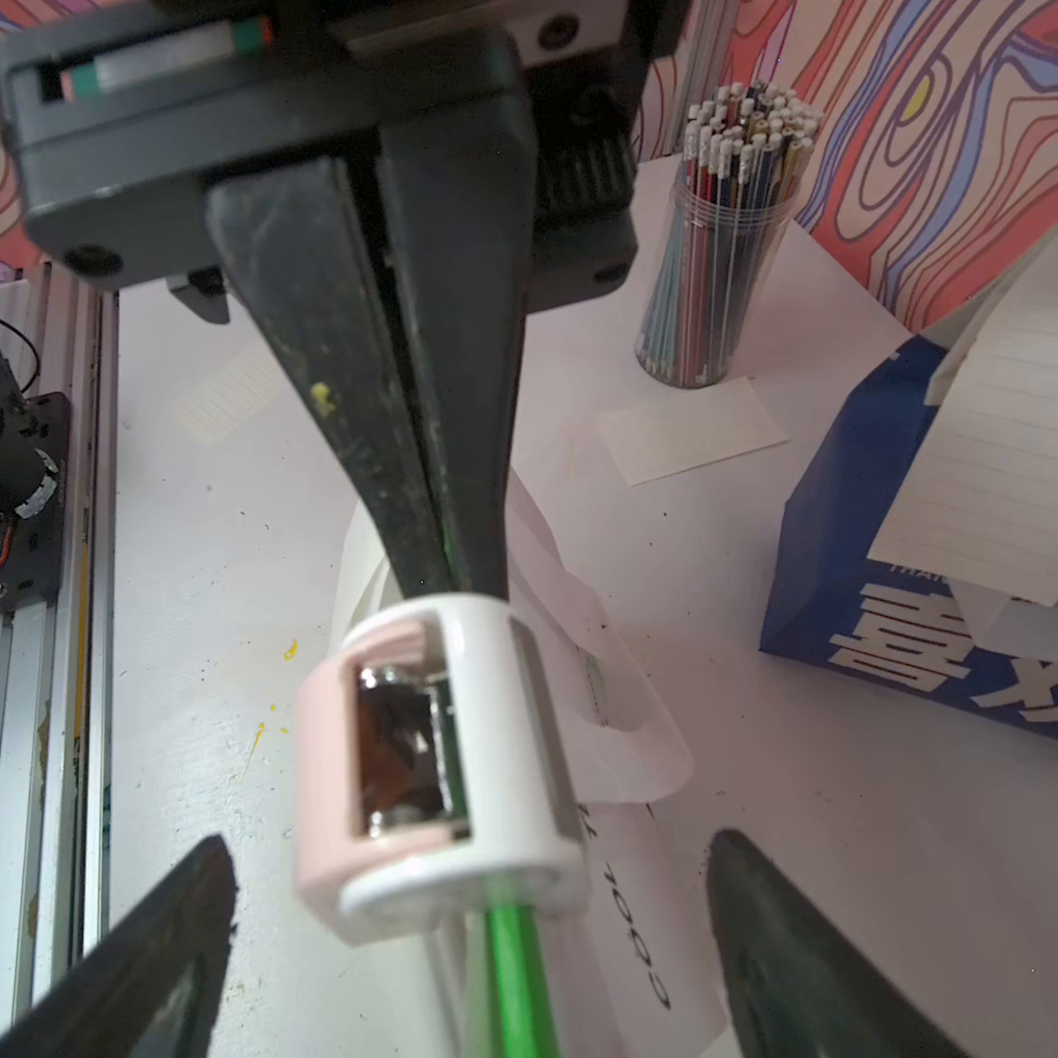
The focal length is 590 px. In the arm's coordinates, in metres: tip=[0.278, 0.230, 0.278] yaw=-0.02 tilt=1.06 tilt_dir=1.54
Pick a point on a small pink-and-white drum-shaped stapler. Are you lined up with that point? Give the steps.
Small pink-and-white drum-shaped stapler: at (444, 778)
Spot straight below the gripper: (480, 865)
Offset right in the picture ≈ -0.005 m
Offset up in the picture ≈ 0.007 m
Picture right, in the arm's axes = (cos(yaw), sin(yaw)) = (cos(-0.02), sin(-0.02)) = (1.000, -0.020)
Picture up, in the arm's axes = (-sin(yaw), cos(yaw)) = (0.020, 1.000)
Move = offset right × picture right + offset up × picture up = -0.005 × (1.000, -0.020) + 0.007 × (0.020, 1.000) = (-0.005, 0.007) m
Goal = tip + move = (0.278, 0.230) + (-0.005, 0.007) = (0.273, 0.237) m
Length of the move = √((-0.005)² + 0.007²) = 0.009 m
Lined up (within 0.02 m)? 0.009 < 0.02, so yes
